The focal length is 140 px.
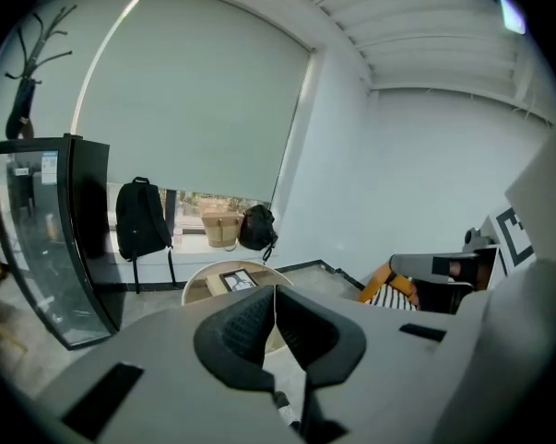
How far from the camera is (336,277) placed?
6.097 ft

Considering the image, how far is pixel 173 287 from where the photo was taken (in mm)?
961

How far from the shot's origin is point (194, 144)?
85.5 centimetres

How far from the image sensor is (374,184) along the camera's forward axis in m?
1.60

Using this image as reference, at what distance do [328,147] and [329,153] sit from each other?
6.1 centimetres

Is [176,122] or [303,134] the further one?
[303,134]

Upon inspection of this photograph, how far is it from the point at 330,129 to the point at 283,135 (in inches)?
20.01

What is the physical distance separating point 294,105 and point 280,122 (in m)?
0.27

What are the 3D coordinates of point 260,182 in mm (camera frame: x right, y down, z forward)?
(-166, -373, 1291)

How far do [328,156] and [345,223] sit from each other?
995mm

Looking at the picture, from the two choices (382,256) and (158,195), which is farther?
(382,256)

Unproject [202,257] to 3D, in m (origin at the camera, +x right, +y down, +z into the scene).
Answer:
(-0.591, 0.283, 1.003)

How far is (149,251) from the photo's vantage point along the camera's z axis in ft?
2.47

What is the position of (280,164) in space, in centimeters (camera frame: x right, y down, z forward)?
(2.9, -57.9, 133.7)

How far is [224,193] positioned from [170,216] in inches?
19.50

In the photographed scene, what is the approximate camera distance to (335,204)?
67.99 inches

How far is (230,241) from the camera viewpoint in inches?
45.86

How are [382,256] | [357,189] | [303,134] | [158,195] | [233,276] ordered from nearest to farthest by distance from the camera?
1. [233,276]
2. [158,195]
3. [303,134]
4. [382,256]
5. [357,189]

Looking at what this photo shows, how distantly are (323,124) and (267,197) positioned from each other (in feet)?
3.03

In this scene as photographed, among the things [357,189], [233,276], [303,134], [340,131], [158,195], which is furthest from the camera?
[357,189]

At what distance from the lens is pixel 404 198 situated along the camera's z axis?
1338mm

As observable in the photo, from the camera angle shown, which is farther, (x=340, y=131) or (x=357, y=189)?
(x=357, y=189)

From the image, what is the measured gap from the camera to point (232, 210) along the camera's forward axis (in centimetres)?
156.2
